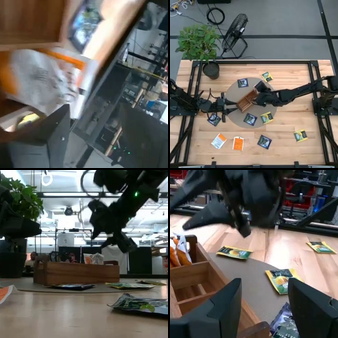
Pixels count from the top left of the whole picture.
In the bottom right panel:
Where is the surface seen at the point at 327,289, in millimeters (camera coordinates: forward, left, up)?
(328, -143, -69)

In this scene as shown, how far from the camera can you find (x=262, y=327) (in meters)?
0.15

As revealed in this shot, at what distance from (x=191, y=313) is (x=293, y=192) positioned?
3.73 metres

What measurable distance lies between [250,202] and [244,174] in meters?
0.04

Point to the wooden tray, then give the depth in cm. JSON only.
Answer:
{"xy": [194, 282], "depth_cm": 26.1}

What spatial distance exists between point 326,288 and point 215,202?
263mm

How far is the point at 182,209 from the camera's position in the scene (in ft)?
2.17

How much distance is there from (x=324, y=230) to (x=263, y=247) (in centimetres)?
30.2

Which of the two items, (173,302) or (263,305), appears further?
(263,305)

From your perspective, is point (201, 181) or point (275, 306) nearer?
point (201, 181)

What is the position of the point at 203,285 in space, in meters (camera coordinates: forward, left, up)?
(0.273, 0.083, -0.051)

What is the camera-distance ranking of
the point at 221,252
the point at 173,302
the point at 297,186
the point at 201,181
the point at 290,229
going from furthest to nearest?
the point at 297,186 > the point at 290,229 > the point at 221,252 > the point at 201,181 > the point at 173,302

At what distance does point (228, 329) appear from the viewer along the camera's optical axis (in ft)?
0.23

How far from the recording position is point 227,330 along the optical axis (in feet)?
0.22

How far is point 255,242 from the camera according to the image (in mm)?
498

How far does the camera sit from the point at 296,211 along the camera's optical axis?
3.55m

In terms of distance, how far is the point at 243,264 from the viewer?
0.37 meters

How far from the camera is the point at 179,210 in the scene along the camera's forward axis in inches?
25.90
